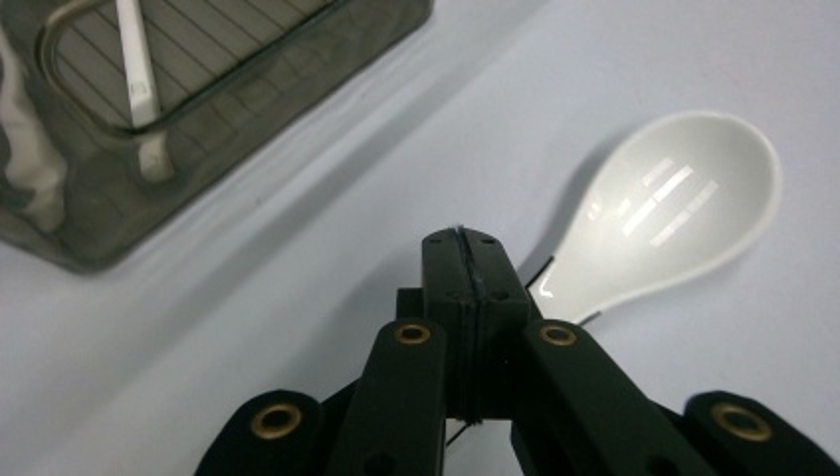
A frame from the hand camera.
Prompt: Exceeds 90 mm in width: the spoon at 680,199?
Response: No

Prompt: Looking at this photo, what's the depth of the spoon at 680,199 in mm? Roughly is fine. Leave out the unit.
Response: 125

